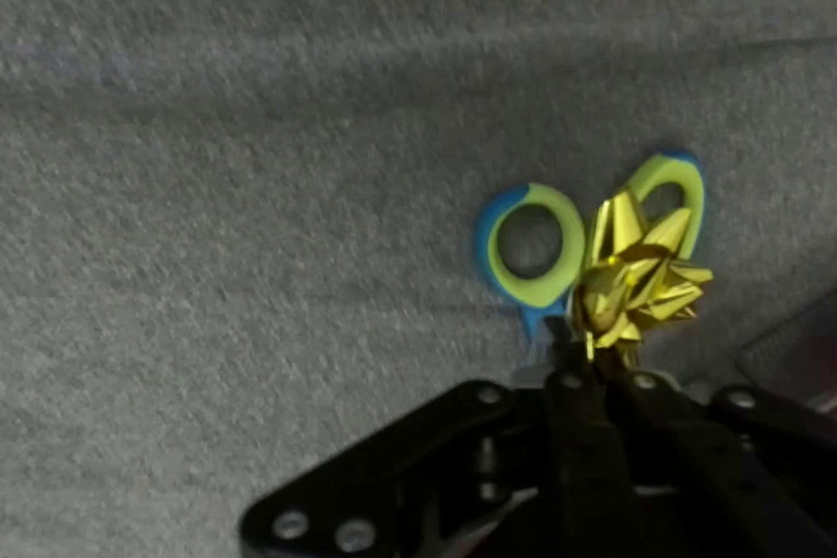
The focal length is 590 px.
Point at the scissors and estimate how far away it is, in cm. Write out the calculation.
Pixel: (537, 295)
Endpoints: (491, 285), (583, 222)
Apparent size = √((583 - 491)² + (285 - 222)²) = 112 px
Actual size ≈ 4.2 cm
Depth = focal length · actual size / apparent size = 590 · 4.2 / 112 = 22.1 cm
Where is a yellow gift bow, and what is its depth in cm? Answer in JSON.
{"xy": [637, 291], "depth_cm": 15.2}
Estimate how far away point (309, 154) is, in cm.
20.5
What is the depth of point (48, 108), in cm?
18.6
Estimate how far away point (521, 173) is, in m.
0.220
